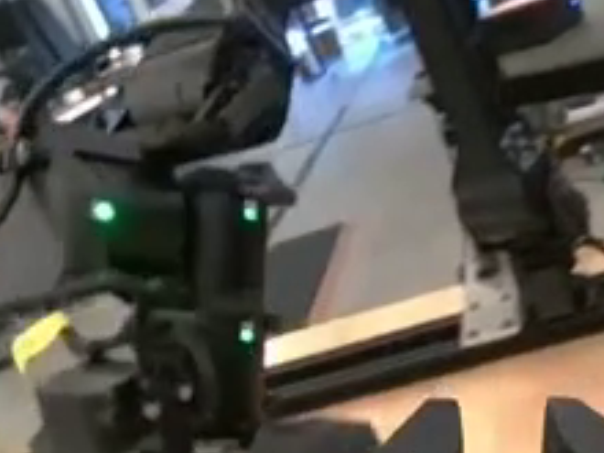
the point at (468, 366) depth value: 734 mm
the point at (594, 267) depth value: 785 mm
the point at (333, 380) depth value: 780 mm
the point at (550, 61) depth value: 1028 mm
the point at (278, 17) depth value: 465 mm
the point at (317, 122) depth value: 5747 mm
